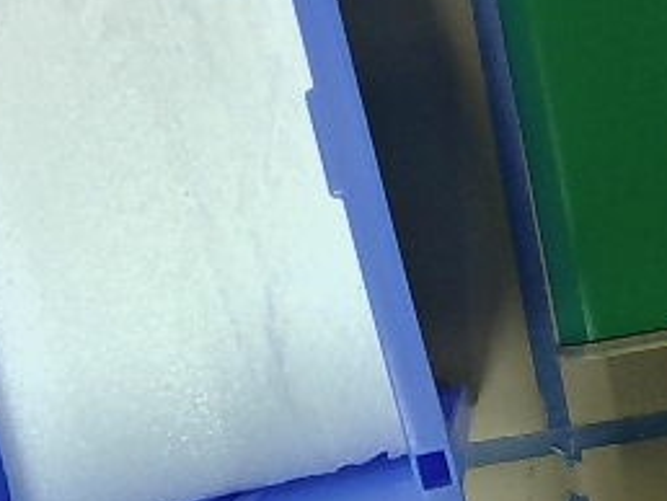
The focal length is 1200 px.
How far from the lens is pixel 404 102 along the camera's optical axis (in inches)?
18.36

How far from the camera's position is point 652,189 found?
383 millimetres

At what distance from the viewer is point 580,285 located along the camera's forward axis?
38.7 centimetres

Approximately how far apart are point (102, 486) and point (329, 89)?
0.20 metres

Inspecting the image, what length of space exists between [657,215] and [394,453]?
0.419 feet

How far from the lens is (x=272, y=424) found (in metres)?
0.44

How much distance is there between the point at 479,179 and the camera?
1.519 ft

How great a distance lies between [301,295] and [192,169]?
0.198 feet

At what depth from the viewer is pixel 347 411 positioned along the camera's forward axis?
17.09 inches

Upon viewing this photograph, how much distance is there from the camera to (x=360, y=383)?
17.07 inches

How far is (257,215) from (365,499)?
0.11 metres

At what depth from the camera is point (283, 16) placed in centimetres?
44.1

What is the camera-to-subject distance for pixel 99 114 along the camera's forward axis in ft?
1.47

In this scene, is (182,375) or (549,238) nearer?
(549,238)

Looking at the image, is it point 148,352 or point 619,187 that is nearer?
point 619,187

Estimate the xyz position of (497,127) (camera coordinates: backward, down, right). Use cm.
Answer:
(-46.2, -4.6, 6.2)

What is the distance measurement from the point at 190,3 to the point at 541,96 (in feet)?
0.45

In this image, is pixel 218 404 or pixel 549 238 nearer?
pixel 549 238

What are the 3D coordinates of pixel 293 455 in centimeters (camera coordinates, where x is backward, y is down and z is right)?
(-43.6, 7.5, -1.5)

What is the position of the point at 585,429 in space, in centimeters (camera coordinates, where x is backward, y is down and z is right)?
(-45.9, 7.0, 9.8)

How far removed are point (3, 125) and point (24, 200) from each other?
0.03 m
